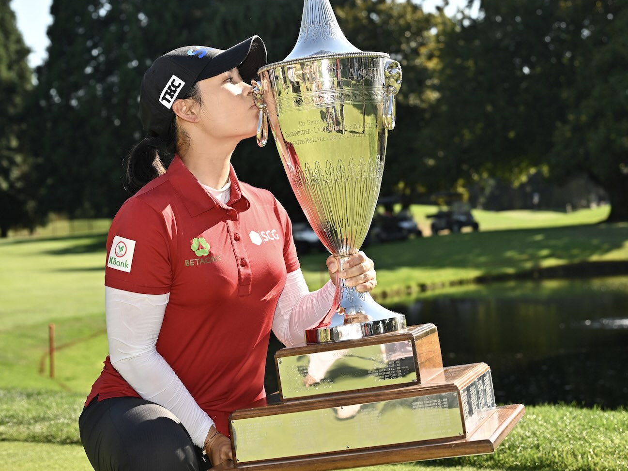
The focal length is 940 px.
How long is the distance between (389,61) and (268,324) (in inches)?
35.3

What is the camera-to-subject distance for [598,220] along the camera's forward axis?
1728 inches

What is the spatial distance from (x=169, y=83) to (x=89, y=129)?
4477cm

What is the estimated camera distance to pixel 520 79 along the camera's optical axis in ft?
116

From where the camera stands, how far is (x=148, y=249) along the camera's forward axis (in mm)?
2568

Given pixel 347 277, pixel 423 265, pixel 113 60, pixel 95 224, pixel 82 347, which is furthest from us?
pixel 95 224

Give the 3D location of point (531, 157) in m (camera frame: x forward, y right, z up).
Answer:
(35.85, 8.35, 2.99)

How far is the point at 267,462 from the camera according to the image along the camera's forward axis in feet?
7.62

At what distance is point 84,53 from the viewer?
47.0 m

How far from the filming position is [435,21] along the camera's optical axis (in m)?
37.8

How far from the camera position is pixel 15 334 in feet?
48.4

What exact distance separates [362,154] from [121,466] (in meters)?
1.08

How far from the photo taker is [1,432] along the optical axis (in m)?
6.37

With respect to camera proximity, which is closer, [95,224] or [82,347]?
[82,347]

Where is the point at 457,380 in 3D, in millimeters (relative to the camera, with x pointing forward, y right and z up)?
(2341, 357, -361)

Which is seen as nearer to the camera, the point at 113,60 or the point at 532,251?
the point at 532,251

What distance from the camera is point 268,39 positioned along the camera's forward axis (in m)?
35.9

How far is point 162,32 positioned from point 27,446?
4094 cm

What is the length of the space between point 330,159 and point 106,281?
2.33ft

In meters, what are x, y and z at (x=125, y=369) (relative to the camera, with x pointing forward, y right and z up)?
(2.57, -0.51, -0.36)

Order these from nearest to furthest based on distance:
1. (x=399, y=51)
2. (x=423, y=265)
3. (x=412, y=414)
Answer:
1. (x=412, y=414)
2. (x=423, y=265)
3. (x=399, y=51)

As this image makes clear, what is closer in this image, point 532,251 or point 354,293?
point 354,293

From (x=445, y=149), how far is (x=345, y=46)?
109 feet
